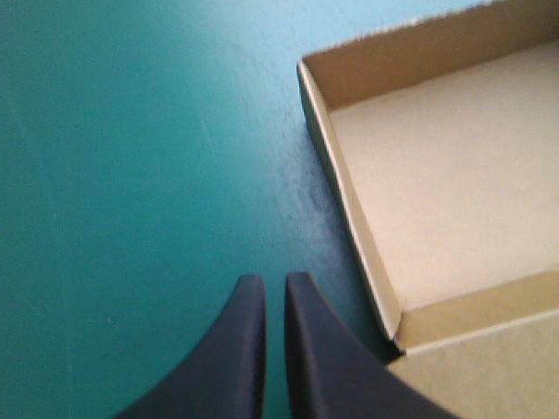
From the camera, how far is the point at x=90, y=98? About 0.397 m.
Give a pixel on the box, and its distance along the optical axis in m. If something is missing from the image, reply unknown. x=440, y=191, 0.357 m
Depth estimate for the point at x=59, y=98, please. About 0.400 m.
